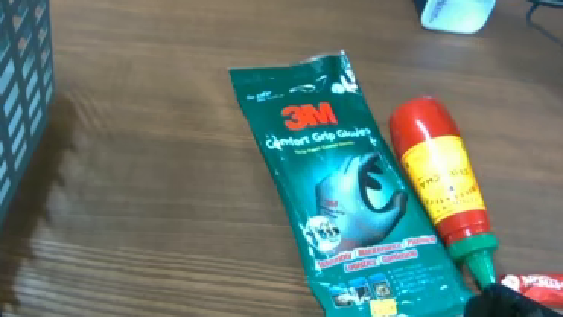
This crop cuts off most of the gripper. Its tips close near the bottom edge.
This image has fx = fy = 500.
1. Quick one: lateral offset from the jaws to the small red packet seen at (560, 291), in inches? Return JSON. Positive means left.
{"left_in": -10.7}
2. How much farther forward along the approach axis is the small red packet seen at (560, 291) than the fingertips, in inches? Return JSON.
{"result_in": 9.7}
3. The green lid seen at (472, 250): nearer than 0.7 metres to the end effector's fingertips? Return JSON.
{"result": true}
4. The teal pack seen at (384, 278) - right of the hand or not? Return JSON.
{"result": true}
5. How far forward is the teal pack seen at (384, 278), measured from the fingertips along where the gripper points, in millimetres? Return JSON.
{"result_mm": 234}
